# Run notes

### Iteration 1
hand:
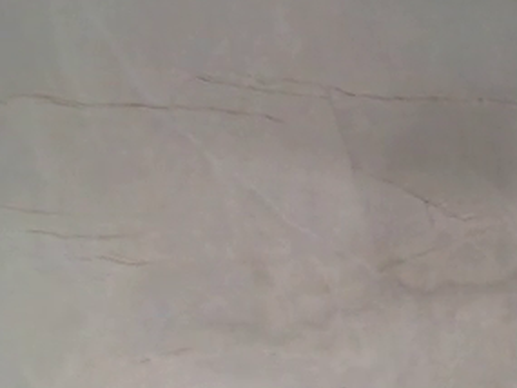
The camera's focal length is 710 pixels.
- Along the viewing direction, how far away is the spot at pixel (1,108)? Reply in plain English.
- The depth is 17.5 cm.

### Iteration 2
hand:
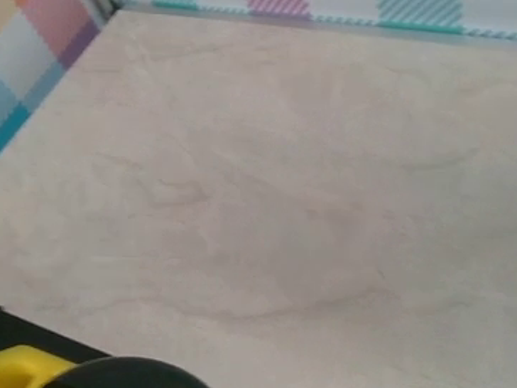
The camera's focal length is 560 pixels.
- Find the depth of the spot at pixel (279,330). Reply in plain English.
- Roughly 44.2 cm.
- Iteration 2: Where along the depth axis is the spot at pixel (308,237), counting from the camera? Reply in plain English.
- I'd say 48.5 cm.
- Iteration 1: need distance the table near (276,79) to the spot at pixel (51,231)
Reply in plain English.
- About 6.5 cm apart.

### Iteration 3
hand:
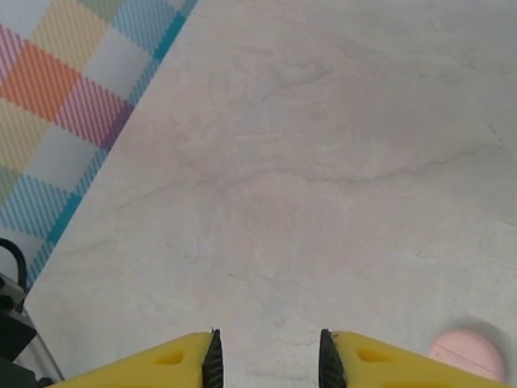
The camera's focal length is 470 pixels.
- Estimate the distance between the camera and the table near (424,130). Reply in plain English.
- It's 40.7 cm away.
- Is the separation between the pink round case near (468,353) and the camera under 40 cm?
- Yes
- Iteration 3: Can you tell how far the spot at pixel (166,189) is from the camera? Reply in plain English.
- It's roughly 60.1 cm from the lens.
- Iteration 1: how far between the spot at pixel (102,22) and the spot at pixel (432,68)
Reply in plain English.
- Straight line: 7.5 cm.

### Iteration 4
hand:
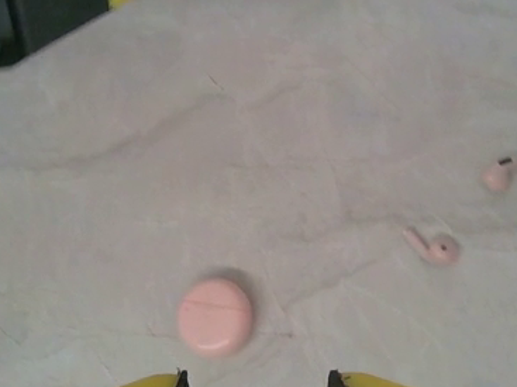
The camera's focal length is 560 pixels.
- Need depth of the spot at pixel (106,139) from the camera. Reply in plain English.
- About 44.4 cm.
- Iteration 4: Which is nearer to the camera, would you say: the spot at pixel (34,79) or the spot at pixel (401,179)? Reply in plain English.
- The spot at pixel (401,179) is closer.

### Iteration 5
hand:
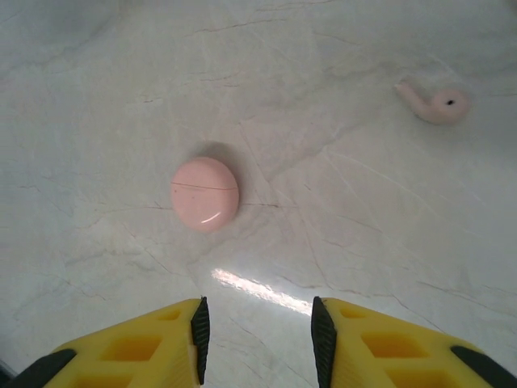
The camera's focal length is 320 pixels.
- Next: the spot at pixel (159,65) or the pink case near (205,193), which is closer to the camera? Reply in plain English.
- Should be the pink case near (205,193).
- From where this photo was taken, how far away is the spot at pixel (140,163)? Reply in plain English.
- 24.7 cm.
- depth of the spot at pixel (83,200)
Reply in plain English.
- About 28.4 cm from the camera.
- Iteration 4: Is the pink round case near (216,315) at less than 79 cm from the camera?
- Yes
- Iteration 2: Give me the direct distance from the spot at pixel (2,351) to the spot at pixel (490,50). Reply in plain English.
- That's roughly 53.4 cm.
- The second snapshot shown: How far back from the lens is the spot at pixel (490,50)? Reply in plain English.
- Looks like 55.1 cm.
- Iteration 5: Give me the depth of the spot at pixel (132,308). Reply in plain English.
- Its depth is about 27.0 cm.
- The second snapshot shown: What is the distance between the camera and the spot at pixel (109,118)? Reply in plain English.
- About 67.1 cm.
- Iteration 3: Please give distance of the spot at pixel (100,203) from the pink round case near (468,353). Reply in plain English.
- About 53.2 cm, straight-line.
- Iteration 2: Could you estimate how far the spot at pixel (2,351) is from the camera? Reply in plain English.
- Roughly 13.0 cm.
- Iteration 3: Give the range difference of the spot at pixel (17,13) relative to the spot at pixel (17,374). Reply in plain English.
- 49.6 cm, approximately.
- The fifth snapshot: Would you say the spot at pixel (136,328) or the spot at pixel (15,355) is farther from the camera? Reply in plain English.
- The spot at pixel (15,355) is deeper.
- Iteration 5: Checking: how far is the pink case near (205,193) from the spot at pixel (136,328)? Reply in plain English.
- Close to 12.9 cm.
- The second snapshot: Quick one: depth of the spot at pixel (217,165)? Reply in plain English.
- Looks like 57.1 cm.
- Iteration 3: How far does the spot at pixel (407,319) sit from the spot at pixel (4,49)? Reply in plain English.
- 61.2 cm or so.
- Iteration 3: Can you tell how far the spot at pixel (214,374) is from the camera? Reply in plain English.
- The spot at pixel (214,374) sits about 8.5 cm away.
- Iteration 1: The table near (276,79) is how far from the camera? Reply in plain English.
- It's 15.8 cm away.
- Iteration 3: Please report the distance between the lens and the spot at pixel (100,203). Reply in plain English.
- 68.4 cm, roughly.
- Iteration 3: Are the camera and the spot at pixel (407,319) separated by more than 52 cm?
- No
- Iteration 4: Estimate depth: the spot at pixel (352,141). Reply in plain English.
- Roughly 37.0 cm from the viewpoint.
